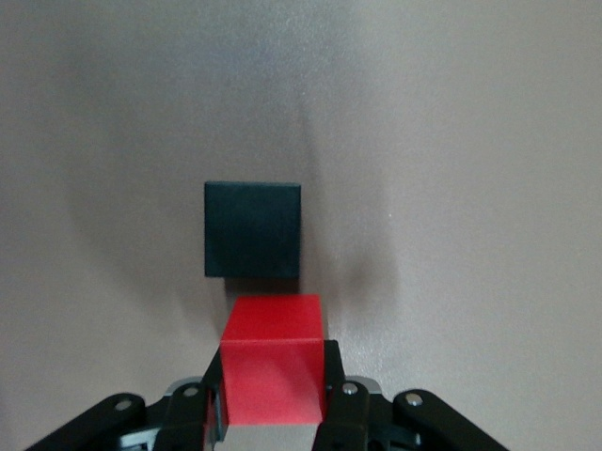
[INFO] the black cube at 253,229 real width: 3.6 cm.
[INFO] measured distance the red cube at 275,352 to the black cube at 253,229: 4.5 cm.
